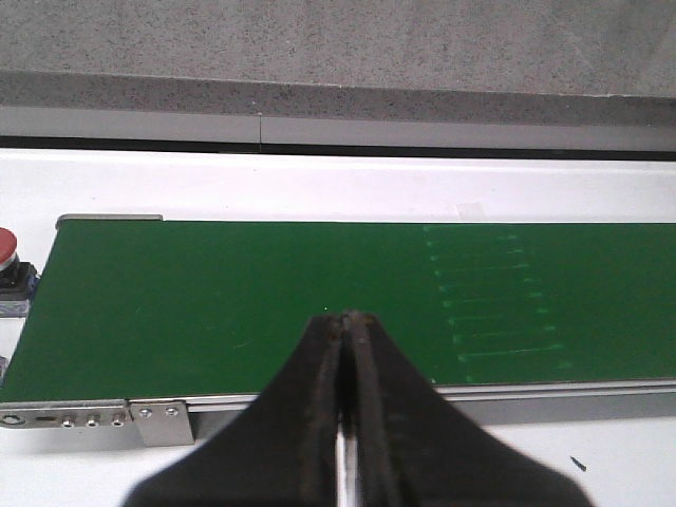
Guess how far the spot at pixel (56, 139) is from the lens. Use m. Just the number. 0.555
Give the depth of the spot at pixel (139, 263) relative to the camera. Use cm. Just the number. 38.9
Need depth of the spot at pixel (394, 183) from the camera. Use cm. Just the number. 57.8
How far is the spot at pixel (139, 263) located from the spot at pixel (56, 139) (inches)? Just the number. 10.0
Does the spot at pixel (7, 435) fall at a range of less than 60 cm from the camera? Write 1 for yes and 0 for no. 1
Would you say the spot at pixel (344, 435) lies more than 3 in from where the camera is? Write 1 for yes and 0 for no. 1
